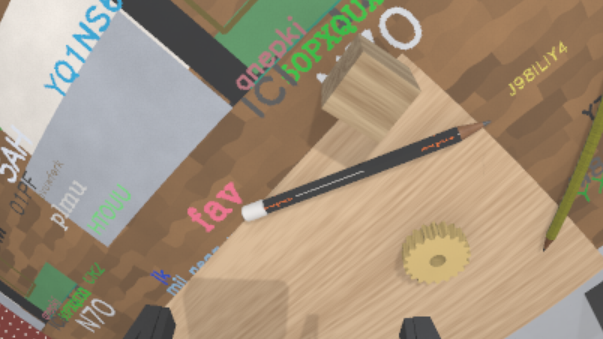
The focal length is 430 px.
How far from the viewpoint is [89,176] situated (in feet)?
0.727

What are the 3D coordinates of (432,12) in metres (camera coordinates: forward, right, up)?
(0.167, 0.054, 0.065)

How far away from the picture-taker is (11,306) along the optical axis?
30.3 centimetres

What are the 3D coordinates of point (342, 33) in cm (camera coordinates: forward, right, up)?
(17.4, 1.7, 5.7)

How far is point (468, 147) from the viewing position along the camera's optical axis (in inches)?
7.85

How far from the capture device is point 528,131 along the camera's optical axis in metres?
0.193

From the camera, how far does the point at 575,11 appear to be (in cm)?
15.9

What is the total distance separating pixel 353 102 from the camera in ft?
0.529

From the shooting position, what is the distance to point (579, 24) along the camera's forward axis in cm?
16.2

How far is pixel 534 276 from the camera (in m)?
0.247
